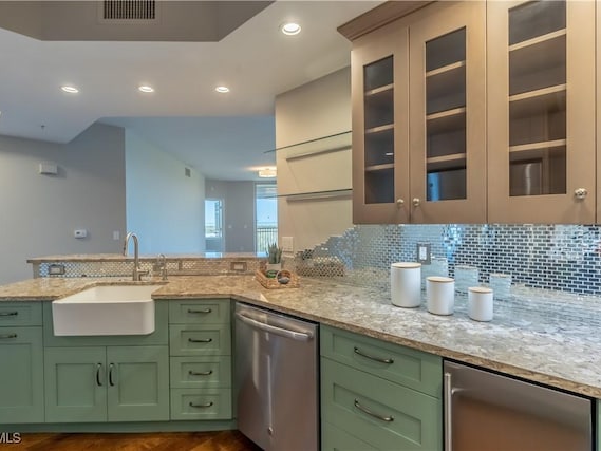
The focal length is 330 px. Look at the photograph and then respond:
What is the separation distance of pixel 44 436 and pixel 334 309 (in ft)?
6.37

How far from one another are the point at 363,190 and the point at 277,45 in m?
0.95

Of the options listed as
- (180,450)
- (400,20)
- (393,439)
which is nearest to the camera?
(393,439)

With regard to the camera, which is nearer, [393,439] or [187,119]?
[393,439]

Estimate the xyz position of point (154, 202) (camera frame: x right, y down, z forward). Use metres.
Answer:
(-2.44, -0.39, 5.45)

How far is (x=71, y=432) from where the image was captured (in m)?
1.96

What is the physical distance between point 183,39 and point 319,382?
6.17 ft

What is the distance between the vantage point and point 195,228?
7827 mm

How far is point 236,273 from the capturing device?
253cm

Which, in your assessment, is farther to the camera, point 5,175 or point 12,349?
point 5,175

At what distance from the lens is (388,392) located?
4.07 ft

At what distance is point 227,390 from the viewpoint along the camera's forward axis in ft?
6.31

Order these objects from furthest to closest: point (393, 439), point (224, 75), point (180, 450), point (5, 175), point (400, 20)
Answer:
1. point (5, 175)
2. point (224, 75)
3. point (180, 450)
4. point (400, 20)
5. point (393, 439)

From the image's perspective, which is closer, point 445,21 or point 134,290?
point 445,21

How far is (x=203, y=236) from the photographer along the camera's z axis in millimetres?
8629

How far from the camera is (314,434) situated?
1484 millimetres

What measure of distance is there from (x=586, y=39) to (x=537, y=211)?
1.81 ft

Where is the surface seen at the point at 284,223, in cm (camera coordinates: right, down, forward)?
(-13, -2, 256)

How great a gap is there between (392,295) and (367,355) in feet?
1.35

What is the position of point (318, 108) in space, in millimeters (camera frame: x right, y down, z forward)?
(122, -816, 2320)

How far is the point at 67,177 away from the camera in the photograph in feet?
13.2

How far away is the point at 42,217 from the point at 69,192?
41 centimetres

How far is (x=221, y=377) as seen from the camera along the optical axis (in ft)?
6.30
